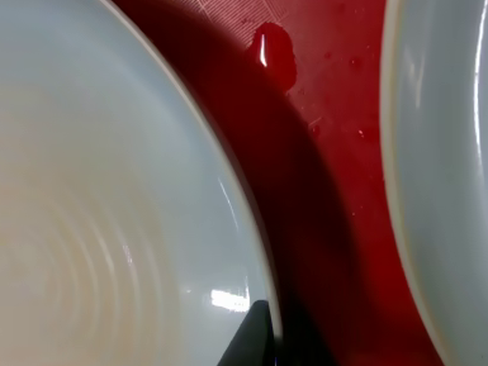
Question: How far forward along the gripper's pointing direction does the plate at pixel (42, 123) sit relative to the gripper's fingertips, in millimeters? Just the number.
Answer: 30

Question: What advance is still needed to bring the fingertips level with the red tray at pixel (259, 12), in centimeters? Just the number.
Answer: 2.0

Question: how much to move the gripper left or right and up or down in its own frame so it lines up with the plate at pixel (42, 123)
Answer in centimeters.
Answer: 6.2 to the left, then 3.7 up

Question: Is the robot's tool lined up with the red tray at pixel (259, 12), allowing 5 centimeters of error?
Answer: no

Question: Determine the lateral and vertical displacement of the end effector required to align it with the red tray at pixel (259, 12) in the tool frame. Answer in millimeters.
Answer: 4 to the left, then 65 up

